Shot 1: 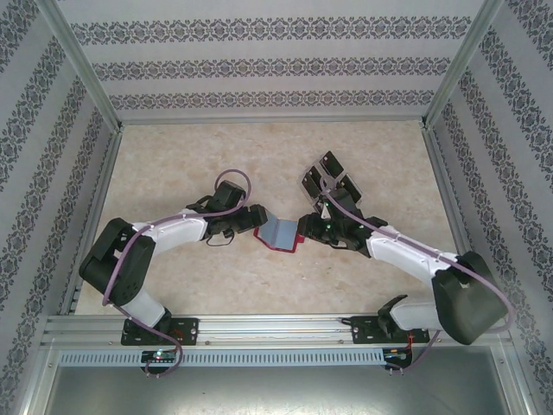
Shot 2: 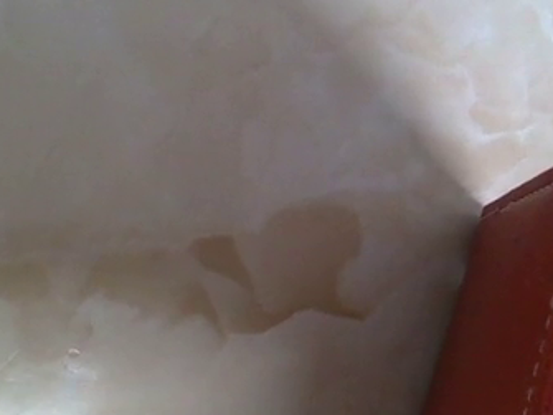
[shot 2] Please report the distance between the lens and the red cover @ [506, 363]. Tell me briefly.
The red cover @ [506, 363] has a depth from the camera of 10.7 centimeters.
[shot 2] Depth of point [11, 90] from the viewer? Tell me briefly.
Point [11, 90] has a depth from the camera of 10.3 centimeters.
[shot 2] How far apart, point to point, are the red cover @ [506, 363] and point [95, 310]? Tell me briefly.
As the crow flies, the red cover @ [506, 363] to point [95, 310] is 7.1 centimeters.
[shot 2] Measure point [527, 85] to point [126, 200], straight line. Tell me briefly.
Straight-line distance, point [527, 85] to point [126, 200]: 10.6 centimeters.
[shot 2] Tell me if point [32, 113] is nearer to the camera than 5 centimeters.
no
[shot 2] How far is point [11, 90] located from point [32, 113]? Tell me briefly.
The real-world distance between point [11, 90] and point [32, 113] is approximately 0.5 centimeters.
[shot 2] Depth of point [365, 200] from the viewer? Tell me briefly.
The estimated depth of point [365, 200] from the camera is 14.2 centimeters.
